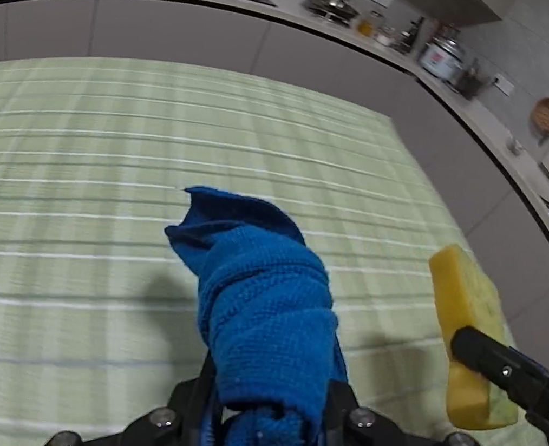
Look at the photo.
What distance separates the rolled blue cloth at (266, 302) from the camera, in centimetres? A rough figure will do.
9 cm

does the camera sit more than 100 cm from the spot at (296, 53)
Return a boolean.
True

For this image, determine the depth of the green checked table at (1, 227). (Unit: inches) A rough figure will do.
7 in

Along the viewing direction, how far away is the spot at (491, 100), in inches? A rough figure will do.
67 in

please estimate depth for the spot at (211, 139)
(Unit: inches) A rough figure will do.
12 in

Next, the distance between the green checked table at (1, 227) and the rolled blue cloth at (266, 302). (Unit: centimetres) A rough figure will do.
20 cm

